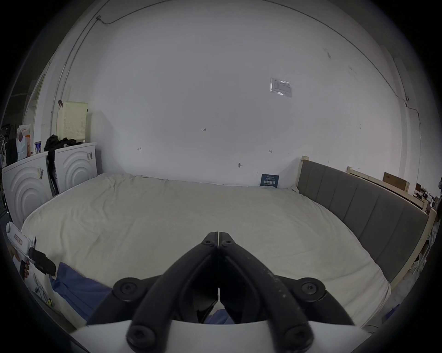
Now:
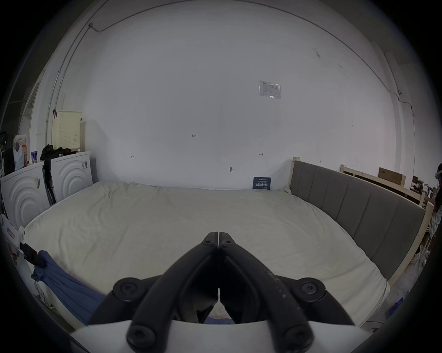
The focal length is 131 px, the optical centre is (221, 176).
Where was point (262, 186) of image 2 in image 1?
[270, 183]
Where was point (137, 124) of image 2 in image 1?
[145, 116]
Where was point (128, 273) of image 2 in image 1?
[132, 269]
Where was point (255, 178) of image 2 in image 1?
[263, 176]
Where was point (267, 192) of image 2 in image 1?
[275, 189]
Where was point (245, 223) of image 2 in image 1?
[255, 220]
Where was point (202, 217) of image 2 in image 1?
[210, 212]
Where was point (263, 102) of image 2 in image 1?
[274, 99]
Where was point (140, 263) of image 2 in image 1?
[146, 258]
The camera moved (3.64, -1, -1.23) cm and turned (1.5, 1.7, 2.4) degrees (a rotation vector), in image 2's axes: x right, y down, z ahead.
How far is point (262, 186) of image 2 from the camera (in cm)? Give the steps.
Match in image 1: (270, 183)
Lens distortion: small
With the camera's turn undone = (270, 183) rotated by (-1.5, -1.7, -2.4) degrees = (266, 184)
Shift in x = 266 − 262 = 4 px, too small to triangulate
Depth by eye ≈ 122.7 cm
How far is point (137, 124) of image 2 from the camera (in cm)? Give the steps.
Match in image 1: (145, 116)
Lens distortion: too large to triangulate
Depth by eye ≈ 104.5 cm
